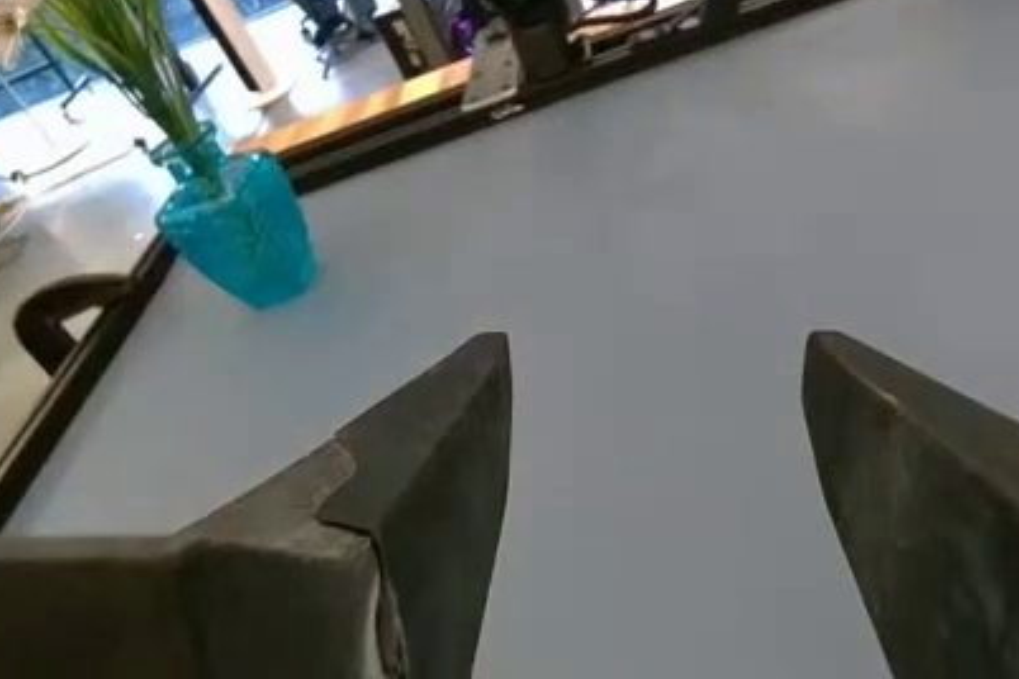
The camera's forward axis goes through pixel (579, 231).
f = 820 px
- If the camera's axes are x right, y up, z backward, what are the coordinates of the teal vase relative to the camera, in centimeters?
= -22.5, -0.3, -54.3
